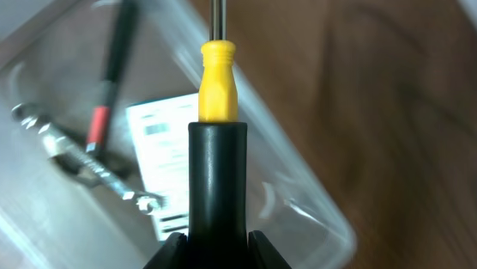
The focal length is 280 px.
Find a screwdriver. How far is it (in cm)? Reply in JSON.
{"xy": [218, 243], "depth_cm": 8.3}
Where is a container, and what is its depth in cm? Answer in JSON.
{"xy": [82, 234], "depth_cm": 28.8}
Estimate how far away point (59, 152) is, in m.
0.28
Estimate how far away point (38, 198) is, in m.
0.28
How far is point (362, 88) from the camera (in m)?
0.29
